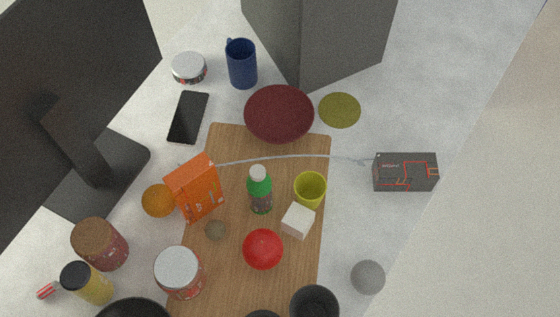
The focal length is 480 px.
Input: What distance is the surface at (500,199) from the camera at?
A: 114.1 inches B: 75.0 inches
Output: B
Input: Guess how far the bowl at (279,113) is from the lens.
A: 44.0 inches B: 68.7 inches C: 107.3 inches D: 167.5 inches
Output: A
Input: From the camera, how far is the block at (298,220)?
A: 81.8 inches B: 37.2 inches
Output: B
